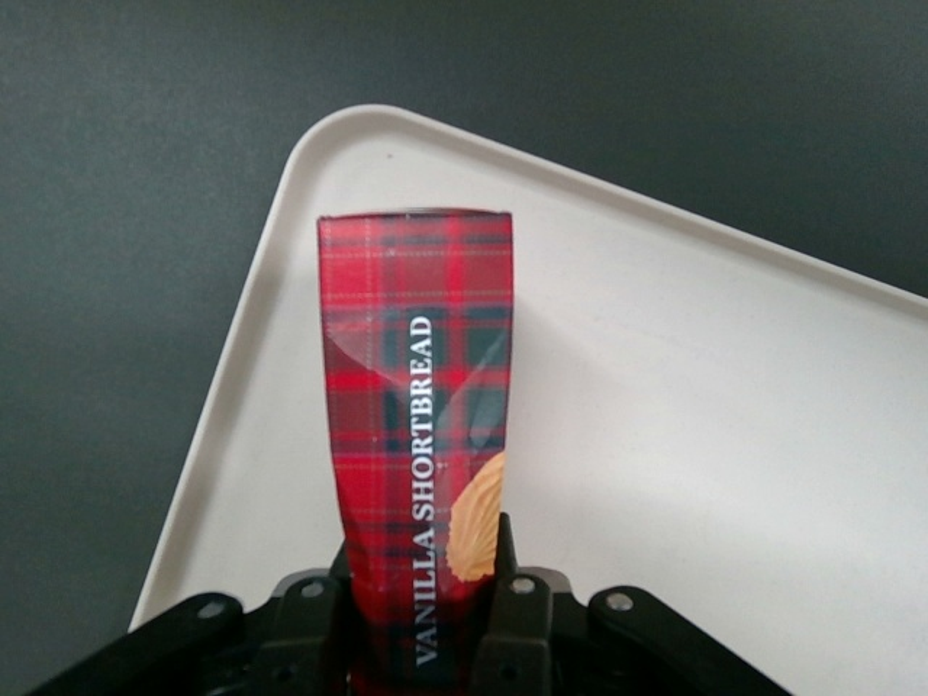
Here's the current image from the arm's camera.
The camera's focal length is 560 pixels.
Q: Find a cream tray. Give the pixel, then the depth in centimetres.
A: (696, 435), 22.9 cm
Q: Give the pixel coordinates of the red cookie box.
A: (421, 392)
